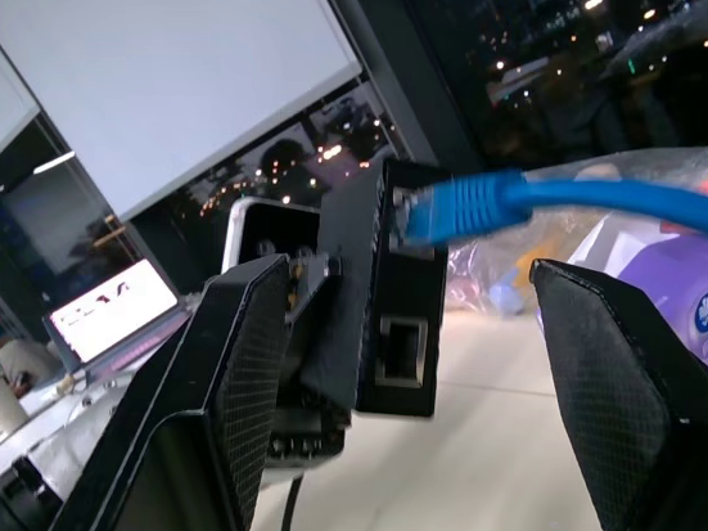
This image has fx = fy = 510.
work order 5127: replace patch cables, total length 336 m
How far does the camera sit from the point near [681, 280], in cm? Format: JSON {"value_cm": 30.8}
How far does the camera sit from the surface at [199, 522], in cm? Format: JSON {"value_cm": 6.6}
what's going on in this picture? a gripper's black fingers are around a black box with a blue cable plugged into it, above a white table with a laptop and plastic bags, next to windows showing city lights at night.
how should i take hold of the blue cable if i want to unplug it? grip the plug, not the cord
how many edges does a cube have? 12 edges
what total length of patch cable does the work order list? it lists a total of 336 m.
